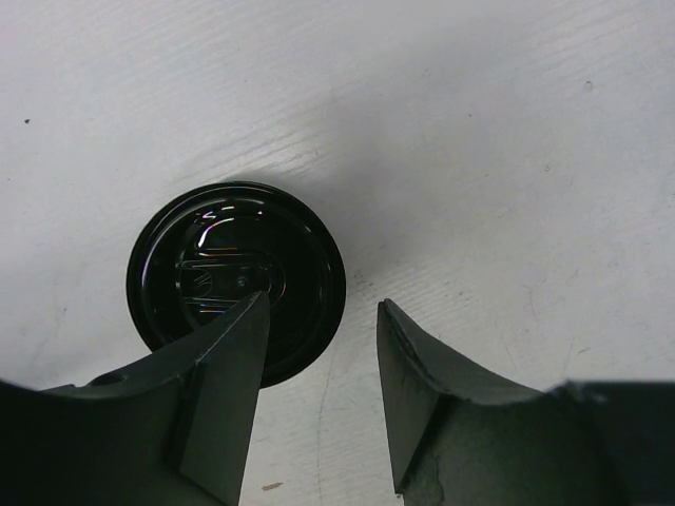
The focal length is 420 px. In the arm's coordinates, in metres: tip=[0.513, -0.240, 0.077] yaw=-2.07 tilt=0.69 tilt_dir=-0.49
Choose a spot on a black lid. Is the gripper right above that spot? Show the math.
Black lid: at (228, 241)
Spot straight below the gripper: (325, 285)
Gap right in the image ≈ -0.035 m
Gap up in the image ≈ 0.021 m
Image right, in the arm's axes = (cos(yaw), sin(yaw)) = (cos(-2.07), sin(-2.07)) = (-0.479, -0.878)
Image up, in the arm's axes = (-sin(yaw), cos(yaw)) = (0.878, -0.479)
Move = gap right × image right + gap up × image up = -0.035 × (-0.479, -0.878) + 0.021 × (0.878, -0.479) = (0.035, 0.021) m
Target = tip + move = (0.513, -0.240) + (0.035, 0.021) = (0.548, -0.219) m
Distance to move = √(0.035² + 0.021²) = 0.041 m
Lined up (within 0.02 m)? 0.041 ≥ 0.02, so no
